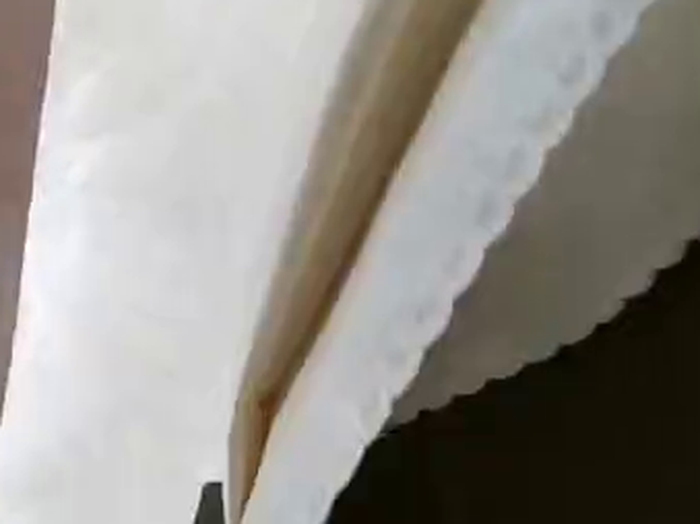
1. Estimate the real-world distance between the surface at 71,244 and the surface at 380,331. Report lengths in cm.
about 24.3 centimeters
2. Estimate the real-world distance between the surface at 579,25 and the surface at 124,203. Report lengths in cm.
about 24.3 centimeters
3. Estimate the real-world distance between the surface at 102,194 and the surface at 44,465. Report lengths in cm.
about 11.6 centimeters
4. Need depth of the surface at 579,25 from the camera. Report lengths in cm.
about 10.0 centimeters
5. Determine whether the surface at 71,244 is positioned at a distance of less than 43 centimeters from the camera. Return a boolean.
true
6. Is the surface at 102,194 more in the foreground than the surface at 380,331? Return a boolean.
false
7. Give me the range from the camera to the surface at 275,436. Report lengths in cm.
about 13.3 centimeters
